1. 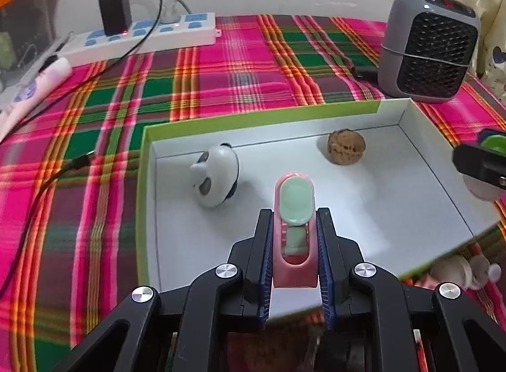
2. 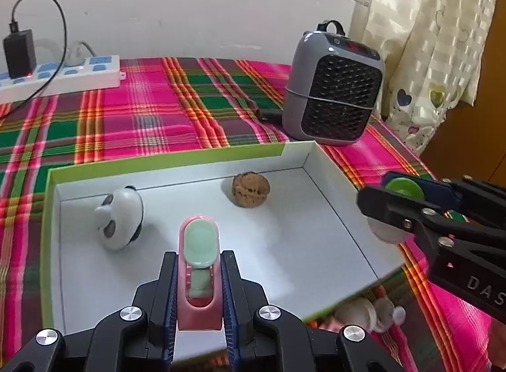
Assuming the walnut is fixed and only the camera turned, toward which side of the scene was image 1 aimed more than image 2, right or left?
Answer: left
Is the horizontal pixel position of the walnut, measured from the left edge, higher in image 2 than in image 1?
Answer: no
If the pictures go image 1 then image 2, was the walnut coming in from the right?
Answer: yes
